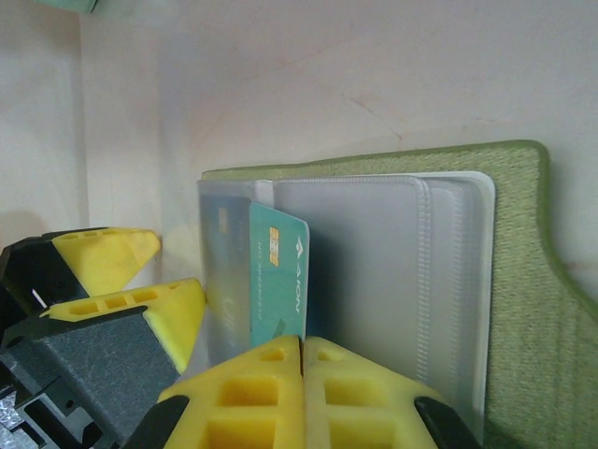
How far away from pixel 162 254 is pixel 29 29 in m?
0.505

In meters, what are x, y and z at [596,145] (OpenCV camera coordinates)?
(0.050, -0.013, 0.060)

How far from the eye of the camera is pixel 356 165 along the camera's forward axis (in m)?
0.103

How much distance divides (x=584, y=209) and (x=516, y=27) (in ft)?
0.119

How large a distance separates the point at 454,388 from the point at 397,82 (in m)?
0.073

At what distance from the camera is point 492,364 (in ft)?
0.245

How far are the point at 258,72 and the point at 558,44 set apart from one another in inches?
4.15

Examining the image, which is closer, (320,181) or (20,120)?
(320,181)

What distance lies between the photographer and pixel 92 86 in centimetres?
48.4

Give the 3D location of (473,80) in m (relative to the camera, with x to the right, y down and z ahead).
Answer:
(0.037, -0.030, 0.076)

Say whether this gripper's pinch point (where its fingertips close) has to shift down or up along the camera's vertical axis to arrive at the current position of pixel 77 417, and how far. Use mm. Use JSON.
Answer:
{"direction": "down", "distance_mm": 37}

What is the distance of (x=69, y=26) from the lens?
0.562m

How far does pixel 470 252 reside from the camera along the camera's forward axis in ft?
0.256

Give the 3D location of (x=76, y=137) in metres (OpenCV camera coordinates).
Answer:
(-0.354, -0.140, 0.583)

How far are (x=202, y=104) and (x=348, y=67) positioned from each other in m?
0.108

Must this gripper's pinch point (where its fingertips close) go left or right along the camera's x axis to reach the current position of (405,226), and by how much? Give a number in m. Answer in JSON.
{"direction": "right", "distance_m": 0.025}

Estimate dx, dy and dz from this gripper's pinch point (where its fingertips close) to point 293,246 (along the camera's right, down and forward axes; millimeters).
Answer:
(-2, -28, 4)

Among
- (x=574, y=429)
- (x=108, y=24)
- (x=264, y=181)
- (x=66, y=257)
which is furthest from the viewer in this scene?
(x=108, y=24)

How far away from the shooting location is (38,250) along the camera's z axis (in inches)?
8.69

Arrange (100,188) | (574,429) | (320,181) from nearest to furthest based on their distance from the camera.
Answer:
(574,429)
(320,181)
(100,188)

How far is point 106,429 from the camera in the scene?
13.8 centimetres

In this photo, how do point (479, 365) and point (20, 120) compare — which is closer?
point (479, 365)

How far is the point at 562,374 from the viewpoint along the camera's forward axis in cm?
6.5

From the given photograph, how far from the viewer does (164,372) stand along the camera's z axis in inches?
5.82

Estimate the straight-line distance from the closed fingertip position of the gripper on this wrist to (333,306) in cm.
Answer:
2.0

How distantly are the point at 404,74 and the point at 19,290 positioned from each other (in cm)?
20.8

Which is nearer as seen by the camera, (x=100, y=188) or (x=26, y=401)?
(x=26, y=401)
